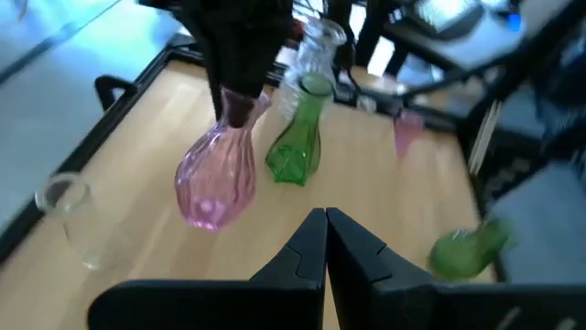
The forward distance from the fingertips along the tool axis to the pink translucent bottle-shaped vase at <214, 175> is 0.104 metres.
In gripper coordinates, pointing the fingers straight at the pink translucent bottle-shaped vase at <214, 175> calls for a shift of 0.069 metres left and 0.023 metres down.
